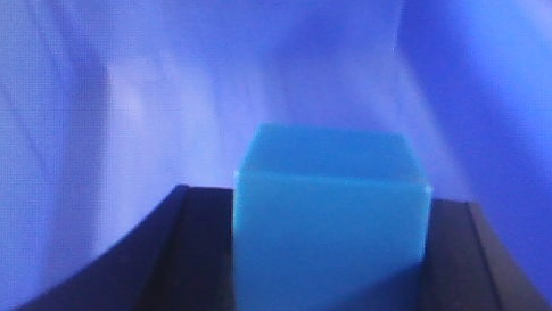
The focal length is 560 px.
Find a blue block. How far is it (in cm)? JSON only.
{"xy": [330, 213], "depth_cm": 9.3}
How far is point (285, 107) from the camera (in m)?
0.487
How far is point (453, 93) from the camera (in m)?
0.432
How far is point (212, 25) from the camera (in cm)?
47.9
